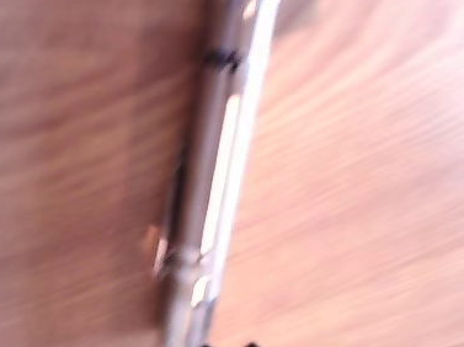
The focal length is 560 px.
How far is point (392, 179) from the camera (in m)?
0.204
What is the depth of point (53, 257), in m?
0.161
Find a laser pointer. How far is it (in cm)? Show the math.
Location: (213, 171)
Edge pixels: (179, 164), (242, 177)
Apparent size = √((242 - 179)² + (177 - 164)²) = 64 px
Actual size ≈ 2.0 cm
Distance from the camera = focal length · actual size / apparent size = 560 · 2.0 / 64 = 17.5 cm
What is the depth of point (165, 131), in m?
0.157
